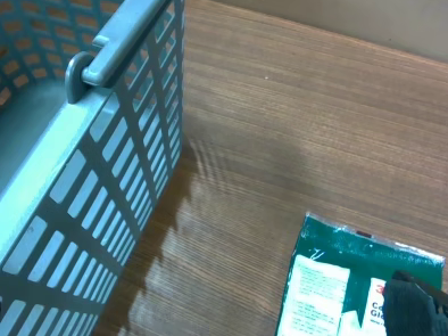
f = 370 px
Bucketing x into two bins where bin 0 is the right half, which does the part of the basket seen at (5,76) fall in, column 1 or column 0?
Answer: Column 1.
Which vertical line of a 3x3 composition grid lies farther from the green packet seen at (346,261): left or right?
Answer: Left.
